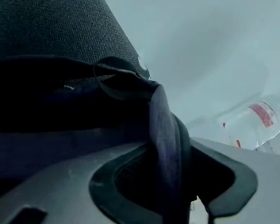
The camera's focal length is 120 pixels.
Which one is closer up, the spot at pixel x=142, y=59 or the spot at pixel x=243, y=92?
The spot at pixel x=142, y=59.
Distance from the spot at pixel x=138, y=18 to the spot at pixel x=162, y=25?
About 6.5 centimeters.
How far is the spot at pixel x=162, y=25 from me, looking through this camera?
About 25.0 centimeters.
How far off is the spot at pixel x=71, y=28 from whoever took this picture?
About 19.3 centimeters.
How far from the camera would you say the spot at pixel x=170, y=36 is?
About 27.5 centimeters.
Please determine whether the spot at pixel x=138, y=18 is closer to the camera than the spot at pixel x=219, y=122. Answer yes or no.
Yes.
